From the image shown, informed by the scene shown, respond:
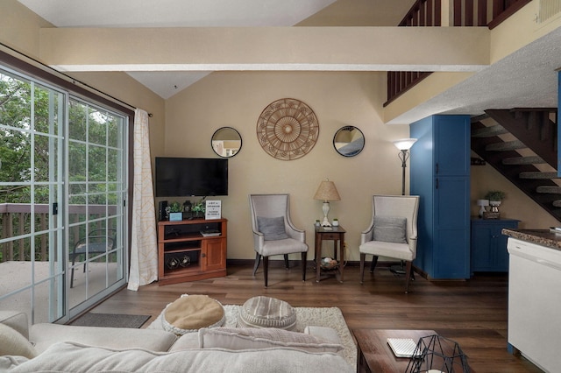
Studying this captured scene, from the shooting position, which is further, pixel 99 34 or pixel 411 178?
pixel 411 178

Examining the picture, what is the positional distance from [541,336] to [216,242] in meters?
3.15

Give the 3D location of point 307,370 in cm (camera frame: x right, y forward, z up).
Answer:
(7, 67, -45)

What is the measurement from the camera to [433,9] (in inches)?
104

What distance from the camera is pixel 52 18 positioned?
2.11 meters

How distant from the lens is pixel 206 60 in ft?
6.89

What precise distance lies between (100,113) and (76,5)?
109 centimetres

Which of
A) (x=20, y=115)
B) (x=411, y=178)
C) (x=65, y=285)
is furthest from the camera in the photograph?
(x=411, y=178)

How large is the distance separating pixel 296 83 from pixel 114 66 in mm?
2551

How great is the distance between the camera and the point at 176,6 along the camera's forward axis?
2410 millimetres

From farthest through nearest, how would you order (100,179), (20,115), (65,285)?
(100,179), (65,285), (20,115)

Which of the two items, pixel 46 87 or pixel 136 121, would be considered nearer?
pixel 46 87

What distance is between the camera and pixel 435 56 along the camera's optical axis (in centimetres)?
208

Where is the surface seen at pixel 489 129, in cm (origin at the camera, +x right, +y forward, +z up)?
(274, 355, 75)

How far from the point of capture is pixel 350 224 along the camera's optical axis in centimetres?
409

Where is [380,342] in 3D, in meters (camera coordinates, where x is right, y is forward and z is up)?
(0.52, 1.41, -0.81)

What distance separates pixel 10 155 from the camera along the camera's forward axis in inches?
76.1

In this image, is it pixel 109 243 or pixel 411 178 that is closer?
pixel 109 243

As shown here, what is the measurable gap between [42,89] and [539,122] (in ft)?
16.2

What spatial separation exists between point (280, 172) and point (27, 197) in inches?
110

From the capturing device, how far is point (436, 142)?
136 inches

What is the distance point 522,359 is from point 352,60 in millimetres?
2569

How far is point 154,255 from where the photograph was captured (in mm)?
3369
